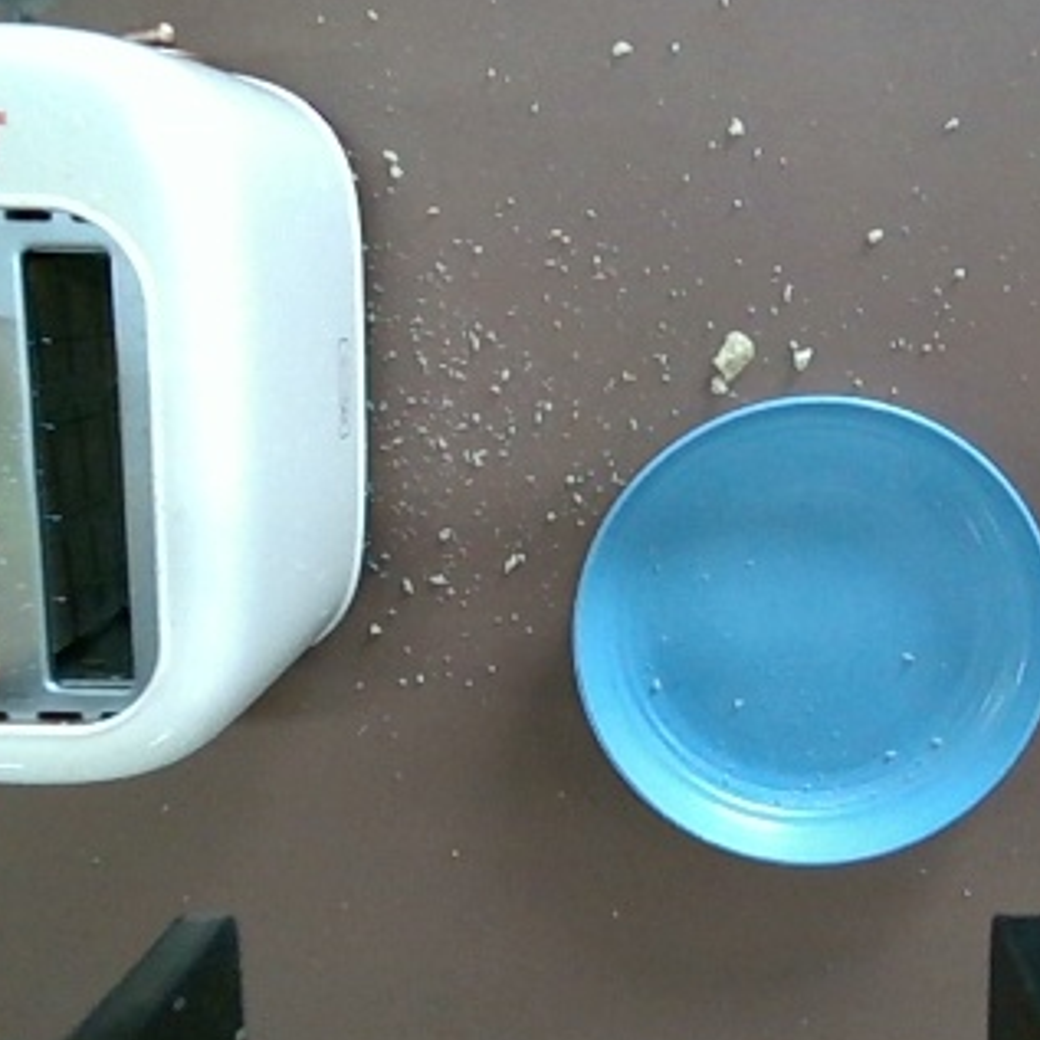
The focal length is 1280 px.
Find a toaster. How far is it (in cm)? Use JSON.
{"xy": [234, 418], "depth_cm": 37.3}
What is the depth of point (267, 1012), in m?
0.568
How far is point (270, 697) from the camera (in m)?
0.541
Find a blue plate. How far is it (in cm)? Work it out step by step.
Location: (818, 621)
Endpoints: (816, 398), (816, 864)
Apparent size = 864 - 398 = 466 px
True size ~ 19.6 cm
Depth = focal length * true size / apparent size = 1280 * 19.6 / 466 = 53.8 cm
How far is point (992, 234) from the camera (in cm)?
51.6
